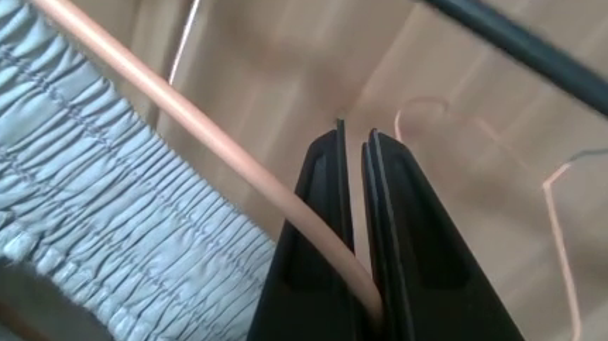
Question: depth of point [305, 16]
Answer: 53.0cm

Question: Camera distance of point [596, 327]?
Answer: 66.6cm

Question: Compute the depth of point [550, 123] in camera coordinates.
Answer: 51.7cm

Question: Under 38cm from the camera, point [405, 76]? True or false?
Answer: false

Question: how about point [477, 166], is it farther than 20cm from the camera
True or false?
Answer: true

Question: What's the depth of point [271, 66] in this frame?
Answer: 57.9cm

